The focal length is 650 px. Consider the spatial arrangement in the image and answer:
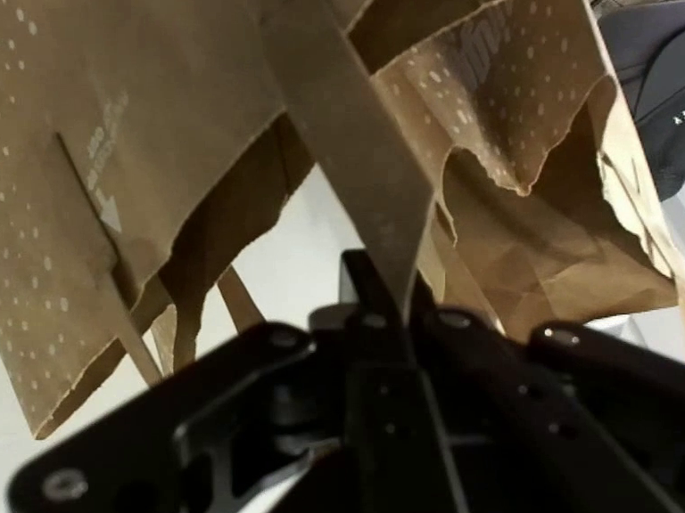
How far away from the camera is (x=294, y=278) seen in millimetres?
715

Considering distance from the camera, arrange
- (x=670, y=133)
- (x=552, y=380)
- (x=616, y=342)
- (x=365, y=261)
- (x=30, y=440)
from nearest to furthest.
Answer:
(x=552, y=380)
(x=616, y=342)
(x=365, y=261)
(x=30, y=440)
(x=670, y=133)

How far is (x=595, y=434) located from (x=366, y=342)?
0.139ft

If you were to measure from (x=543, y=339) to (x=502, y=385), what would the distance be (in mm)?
27

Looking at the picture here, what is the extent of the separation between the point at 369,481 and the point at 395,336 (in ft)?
0.163

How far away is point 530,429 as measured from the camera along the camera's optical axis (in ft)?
0.311

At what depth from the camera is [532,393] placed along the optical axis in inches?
4.07

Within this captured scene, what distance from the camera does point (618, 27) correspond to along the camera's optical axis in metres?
0.735

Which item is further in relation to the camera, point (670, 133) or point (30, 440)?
point (670, 133)

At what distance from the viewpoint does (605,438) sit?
9.4cm

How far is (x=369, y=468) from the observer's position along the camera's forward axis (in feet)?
0.270

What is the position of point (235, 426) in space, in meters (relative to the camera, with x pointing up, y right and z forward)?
(-0.028, -0.018, 0.109)

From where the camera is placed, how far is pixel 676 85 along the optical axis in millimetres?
760

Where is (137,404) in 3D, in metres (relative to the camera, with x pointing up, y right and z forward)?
(-0.023, -0.032, 0.100)

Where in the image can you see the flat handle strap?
(359,152)

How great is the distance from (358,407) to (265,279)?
59.6cm

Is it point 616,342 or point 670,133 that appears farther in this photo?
point 670,133

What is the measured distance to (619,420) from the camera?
0.395ft
